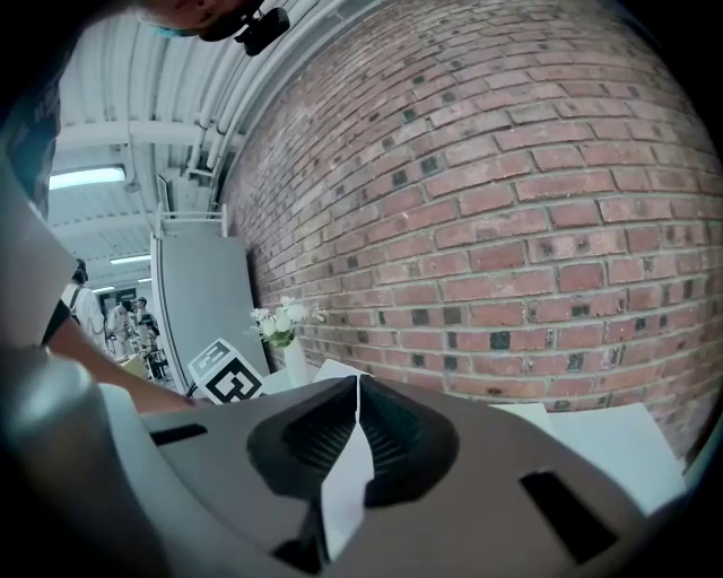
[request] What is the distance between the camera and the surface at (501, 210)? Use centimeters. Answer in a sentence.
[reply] The z-distance from the camera to the surface at (501, 210) is 25.8 cm.
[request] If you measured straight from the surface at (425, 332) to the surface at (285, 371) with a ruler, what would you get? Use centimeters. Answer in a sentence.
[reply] As the crow flies, the surface at (425, 332) to the surface at (285, 371) is 62.5 cm.
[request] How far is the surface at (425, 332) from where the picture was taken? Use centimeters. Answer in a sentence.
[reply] The photo places the surface at (425, 332) at a depth of 39.6 cm.
